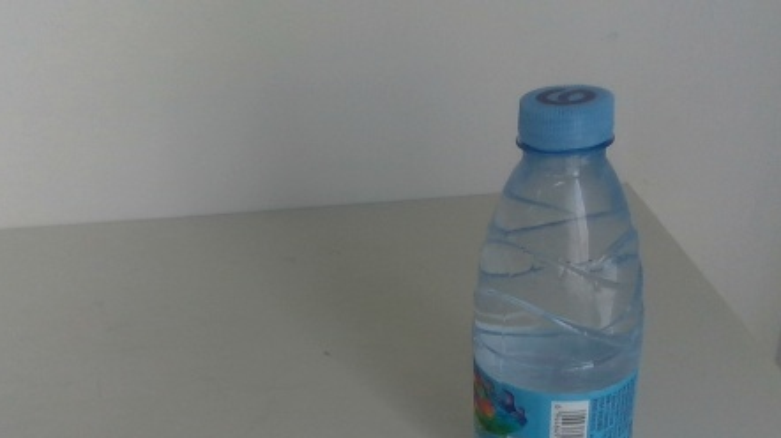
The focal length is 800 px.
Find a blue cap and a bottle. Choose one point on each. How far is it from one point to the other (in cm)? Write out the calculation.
Blue cap: at (564, 112), depth ≈ 26.5 cm
Bottle: at (561, 308), depth ≈ 29.7 cm
Offset across the image ≈ 6.5 cm
Depth offset = 29.7 - 26.5 = 3.2 cm
Total distance = sqrt(offset across the image^2 + depth offset^2) = sqrt(6.5^2 + 3.2^2) = 7.2 cm
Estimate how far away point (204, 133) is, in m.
0.60
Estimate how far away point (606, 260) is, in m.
0.29
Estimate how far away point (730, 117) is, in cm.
60.0
